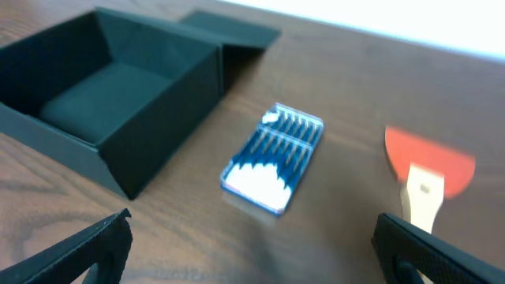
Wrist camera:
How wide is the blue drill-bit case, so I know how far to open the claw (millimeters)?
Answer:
about 70 millimeters
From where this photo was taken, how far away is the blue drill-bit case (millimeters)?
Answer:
about 271 millimeters
